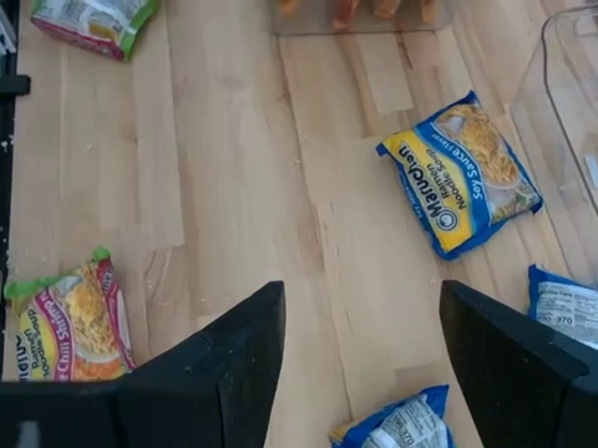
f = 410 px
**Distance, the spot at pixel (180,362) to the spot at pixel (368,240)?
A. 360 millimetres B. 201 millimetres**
A.

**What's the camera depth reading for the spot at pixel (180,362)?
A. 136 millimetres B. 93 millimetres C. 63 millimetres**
C.

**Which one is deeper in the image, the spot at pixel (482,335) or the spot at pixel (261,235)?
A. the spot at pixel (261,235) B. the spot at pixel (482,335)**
A.

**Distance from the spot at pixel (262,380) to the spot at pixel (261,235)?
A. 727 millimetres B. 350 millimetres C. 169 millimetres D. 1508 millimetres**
B.

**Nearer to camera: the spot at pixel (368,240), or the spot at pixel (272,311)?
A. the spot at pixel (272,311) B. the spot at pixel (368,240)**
A.

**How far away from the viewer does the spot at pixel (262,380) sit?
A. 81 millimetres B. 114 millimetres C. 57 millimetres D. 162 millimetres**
A.

